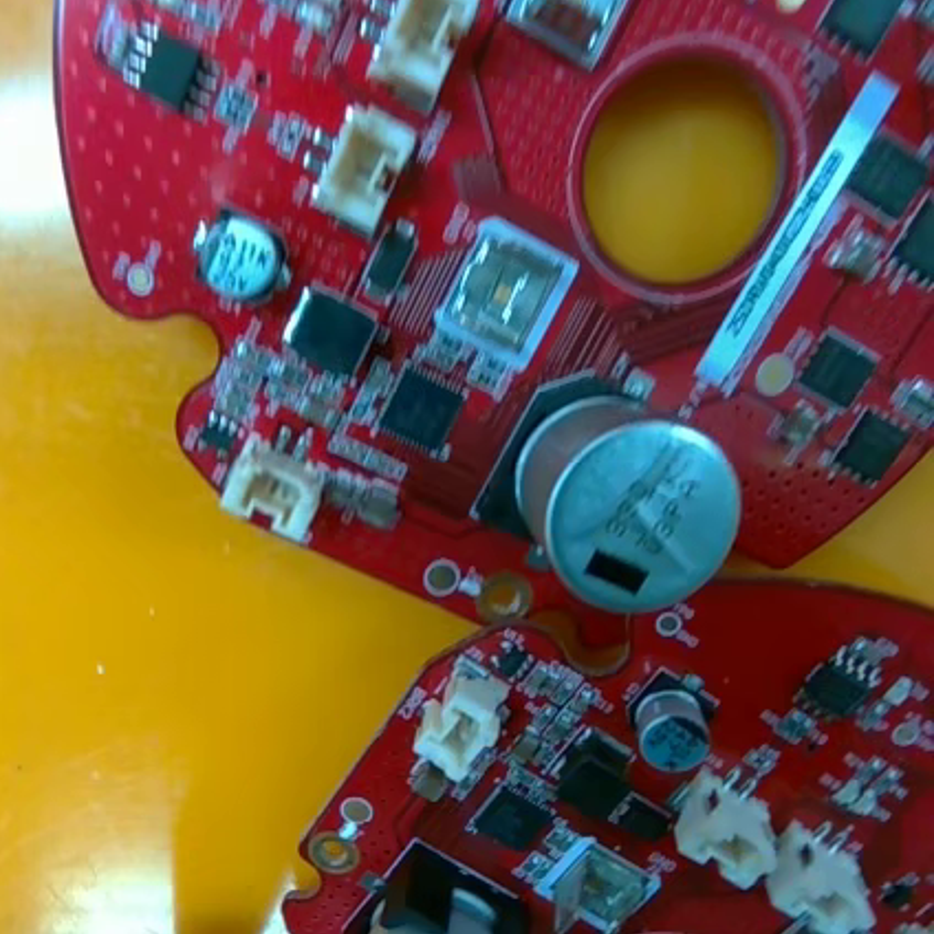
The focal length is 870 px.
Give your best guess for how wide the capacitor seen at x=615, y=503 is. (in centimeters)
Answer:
The capacitor seen at x=615, y=503: about 1.6 cm.
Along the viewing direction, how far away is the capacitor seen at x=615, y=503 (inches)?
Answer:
It's roughly 2.7 in from the lens.
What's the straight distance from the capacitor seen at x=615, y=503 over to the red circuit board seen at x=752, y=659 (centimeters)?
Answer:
Around 3.3 cm, point to point.
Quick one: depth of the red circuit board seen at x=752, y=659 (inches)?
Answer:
Close to 3.6 in.
